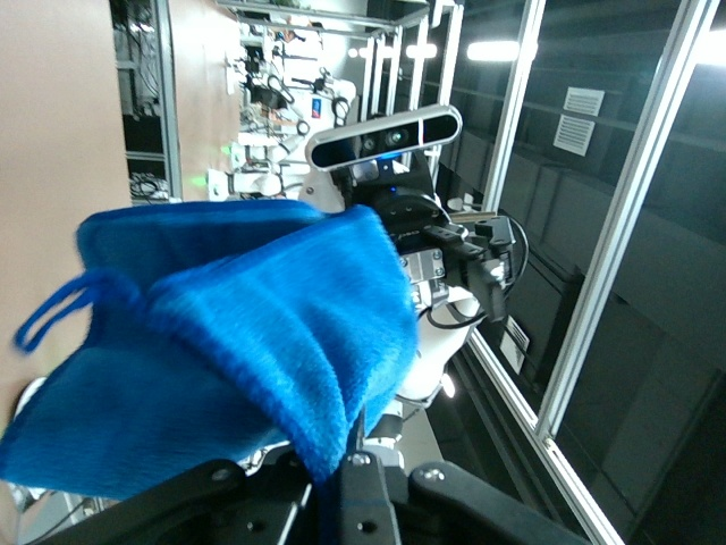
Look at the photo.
<question>Which is further into the scene, the surface at (347, 332) or the surface at (549, 438)?</question>
<answer>surface at (549, 438)</answer>
<question>What's the 3D distance the towel at pixel (251, 341) to the surface at (194, 56), in mm? No need to be exact. Digits only.</question>
<answer>2364</answer>
<question>From the camera's point of view, which is nearer: the surface at (57, 224) or the towel at pixel (251, 341)?</question>
<answer>towel at pixel (251, 341)</answer>
<question>whats closer to the camera the surface at (194, 56) or the surface at (117, 199)</question>
<answer>surface at (117, 199)</answer>
